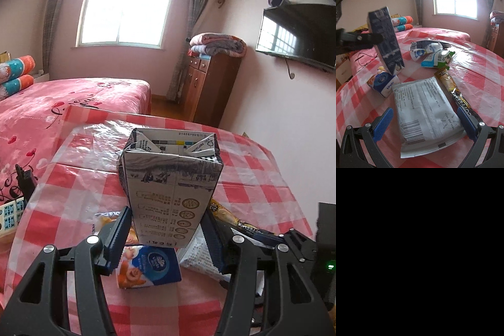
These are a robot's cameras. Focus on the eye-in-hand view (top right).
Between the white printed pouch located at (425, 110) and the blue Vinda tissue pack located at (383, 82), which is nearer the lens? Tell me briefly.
the white printed pouch
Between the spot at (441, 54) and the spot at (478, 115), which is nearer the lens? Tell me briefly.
the spot at (478, 115)
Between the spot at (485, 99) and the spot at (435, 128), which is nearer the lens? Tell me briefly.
the spot at (435, 128)
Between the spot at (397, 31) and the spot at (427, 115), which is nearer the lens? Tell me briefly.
the spot at (427, 115)
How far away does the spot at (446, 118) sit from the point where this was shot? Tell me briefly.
9.3 cm from the camera.
